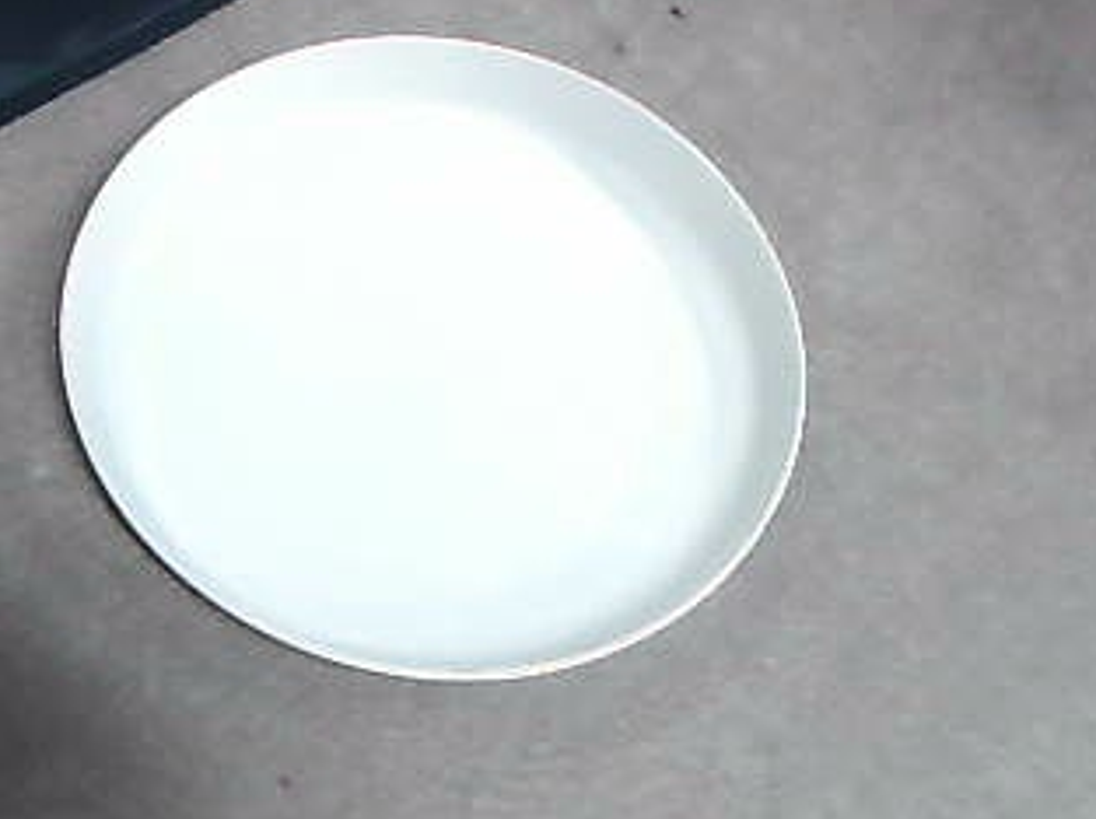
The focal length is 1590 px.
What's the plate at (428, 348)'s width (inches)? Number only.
7.4
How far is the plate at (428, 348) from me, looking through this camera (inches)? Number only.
16.4
